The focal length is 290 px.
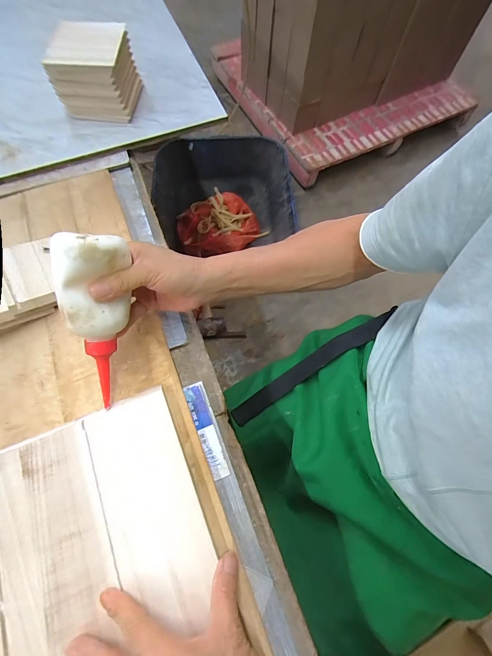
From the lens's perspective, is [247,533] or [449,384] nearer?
[449,384]

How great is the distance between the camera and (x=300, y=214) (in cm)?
134.9

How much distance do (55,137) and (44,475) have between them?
0.479 meters

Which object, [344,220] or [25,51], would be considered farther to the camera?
[25,51]

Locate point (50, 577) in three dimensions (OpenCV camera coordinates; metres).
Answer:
(-0.172, 0.219, 0.259)

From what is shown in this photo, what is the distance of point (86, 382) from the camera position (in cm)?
32.9

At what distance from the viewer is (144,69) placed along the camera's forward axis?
511 mm

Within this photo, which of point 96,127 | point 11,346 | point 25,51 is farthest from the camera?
point 25,51

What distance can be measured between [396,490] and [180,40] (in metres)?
0.778

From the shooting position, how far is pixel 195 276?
0.297 metres

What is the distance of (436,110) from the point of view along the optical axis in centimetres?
141.9

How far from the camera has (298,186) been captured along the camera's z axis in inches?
52.21

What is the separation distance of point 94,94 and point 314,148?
108.9 cm

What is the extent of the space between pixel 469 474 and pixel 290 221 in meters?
1.004

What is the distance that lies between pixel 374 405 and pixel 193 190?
128.2 centimetres

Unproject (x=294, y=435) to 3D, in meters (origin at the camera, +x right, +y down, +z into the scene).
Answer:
(0.061, 0.135, 0.370)

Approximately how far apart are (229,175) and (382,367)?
1.227 m

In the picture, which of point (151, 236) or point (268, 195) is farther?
point (268, 195)

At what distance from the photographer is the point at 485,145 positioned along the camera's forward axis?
0.629 ft

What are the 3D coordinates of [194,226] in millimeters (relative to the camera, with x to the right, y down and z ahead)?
(-203, -401, 1159)

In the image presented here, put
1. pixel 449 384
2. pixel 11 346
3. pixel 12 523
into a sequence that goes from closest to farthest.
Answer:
1. pixel 449 384
2. pixel 12 523
3. pixel 11 346

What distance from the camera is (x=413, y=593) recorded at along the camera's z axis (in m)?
0.300

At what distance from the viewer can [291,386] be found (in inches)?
15.60
